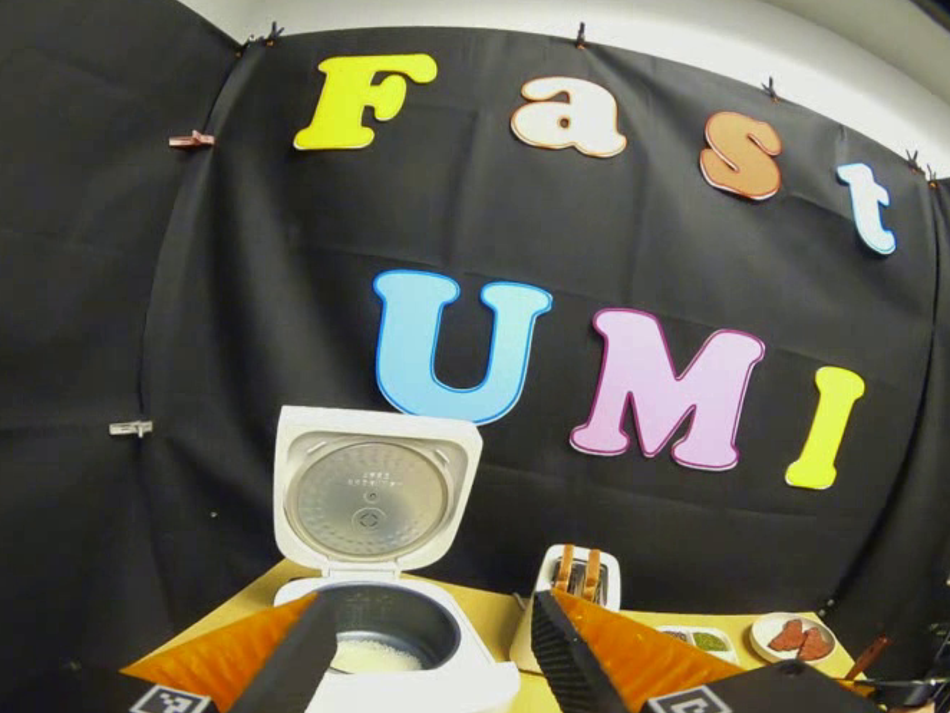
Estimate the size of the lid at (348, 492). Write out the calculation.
Real span ≈ 23.9 cm
Edge pixels: (273, 487), (467, 500)
Span in pixels = √((467 − 273)² + (500 − 487)²) = 194 px
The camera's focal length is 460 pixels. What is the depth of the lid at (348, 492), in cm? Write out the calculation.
Depth = focal length × real span ÷ span in pixels = 460 × 23.9 ÷ 194 = 56.7 cm
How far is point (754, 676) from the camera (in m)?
0.06
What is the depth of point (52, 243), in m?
0.58
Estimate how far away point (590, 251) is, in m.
0.78
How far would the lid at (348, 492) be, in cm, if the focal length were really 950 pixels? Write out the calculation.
Depth = focal length × real span ÷ span in pixels = 950 × 23.9 ÷ 194 = 117.0 cm
